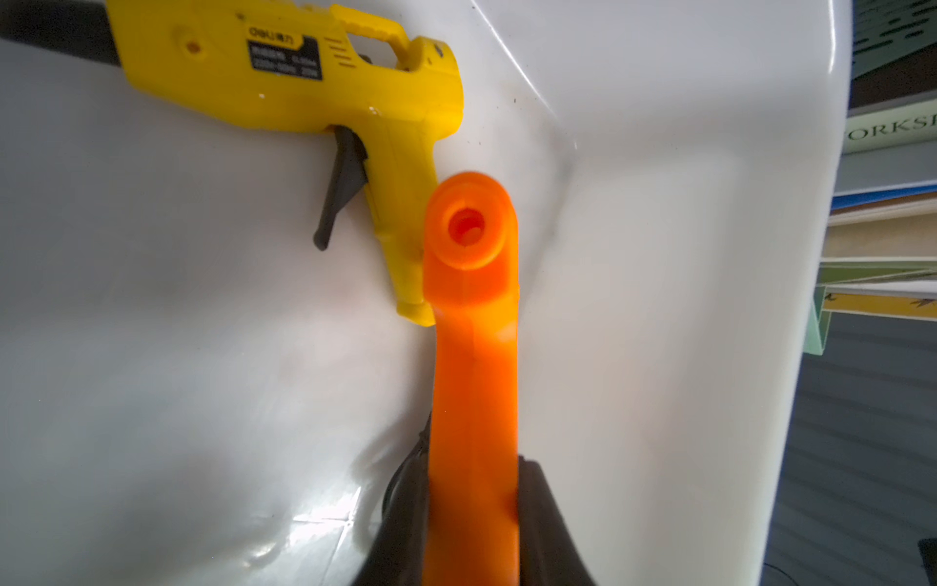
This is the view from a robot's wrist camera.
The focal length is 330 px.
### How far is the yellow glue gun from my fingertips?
approximately 12.8 cm

